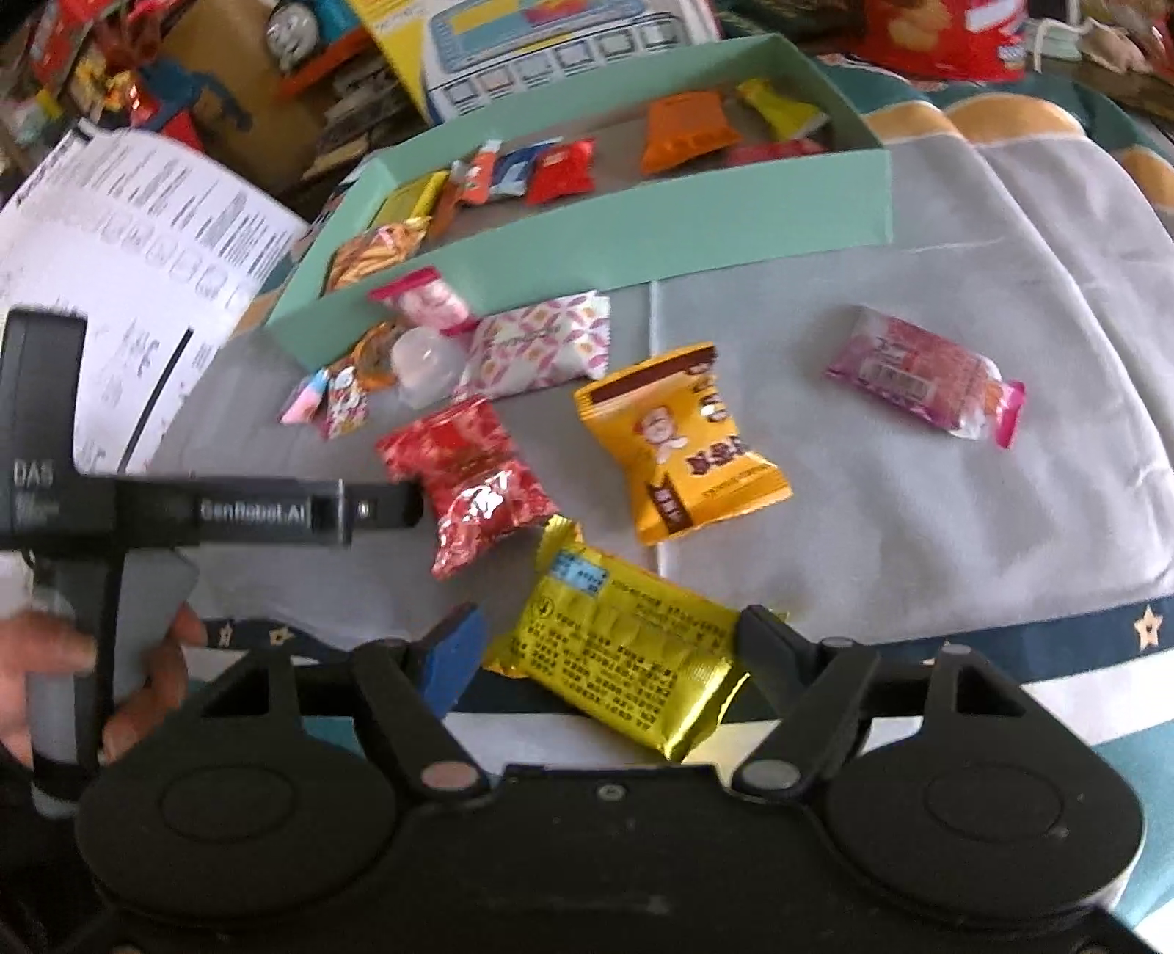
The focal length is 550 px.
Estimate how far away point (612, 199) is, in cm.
24.0
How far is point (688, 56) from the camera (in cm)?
34.5
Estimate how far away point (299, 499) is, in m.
0.167
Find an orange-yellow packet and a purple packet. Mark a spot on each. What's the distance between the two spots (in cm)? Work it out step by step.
Orange-yellow packet: pixel (682, 448), depth: about 20.2 cm
Purple packet: pixel (916, 374), depth: about 19.7 cm
Gap across the image: about 10.5 cm
Depth gap = 20.2 - 19.7 = 0.5 cm
Distance = sqrt(gap across the image^2 + depth gap^2) = sqrt(10.5^2 + 0.5^2) = 10.5 cm
